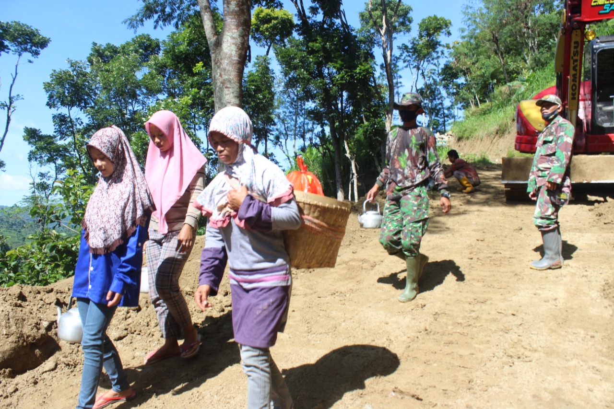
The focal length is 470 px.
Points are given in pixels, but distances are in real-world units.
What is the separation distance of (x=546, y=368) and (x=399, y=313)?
52.3 inches

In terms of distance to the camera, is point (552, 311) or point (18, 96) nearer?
point (552, 311)

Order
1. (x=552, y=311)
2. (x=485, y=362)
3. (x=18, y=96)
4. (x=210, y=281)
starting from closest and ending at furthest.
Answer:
1. (x=210, y=281)
2. (x=485, y=362)
3. (x=552, y=311)
4. (x=18, y=96)

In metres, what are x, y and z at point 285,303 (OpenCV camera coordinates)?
(-0.11, 0.50, 2.36)

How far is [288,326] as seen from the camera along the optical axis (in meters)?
4.14

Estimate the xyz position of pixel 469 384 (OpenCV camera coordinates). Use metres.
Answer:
(1.02, 1.13, 2.96)

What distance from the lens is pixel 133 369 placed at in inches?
144

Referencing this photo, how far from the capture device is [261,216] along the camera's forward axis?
2152 millimetres

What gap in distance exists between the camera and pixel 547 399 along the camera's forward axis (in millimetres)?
2758

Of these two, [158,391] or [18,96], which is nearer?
[158,391]

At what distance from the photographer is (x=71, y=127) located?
2825cm

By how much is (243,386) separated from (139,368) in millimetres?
982

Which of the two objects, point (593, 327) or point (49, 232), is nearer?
point (593, 327)

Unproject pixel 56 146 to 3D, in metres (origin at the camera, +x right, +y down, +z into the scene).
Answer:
(-14.78, -3.40, 27.88)

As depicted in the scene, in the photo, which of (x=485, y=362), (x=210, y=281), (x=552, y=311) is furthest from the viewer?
(x=552, y=311)

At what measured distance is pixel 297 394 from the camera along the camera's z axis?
303 cm

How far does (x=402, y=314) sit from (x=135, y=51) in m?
28.6

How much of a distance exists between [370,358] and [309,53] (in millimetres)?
13616

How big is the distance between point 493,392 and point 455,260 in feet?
8.76

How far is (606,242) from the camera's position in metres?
5.53

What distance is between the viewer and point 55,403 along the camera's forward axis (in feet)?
10.9

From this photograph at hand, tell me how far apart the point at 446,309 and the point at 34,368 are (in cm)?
347

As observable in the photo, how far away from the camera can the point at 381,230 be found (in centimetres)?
440
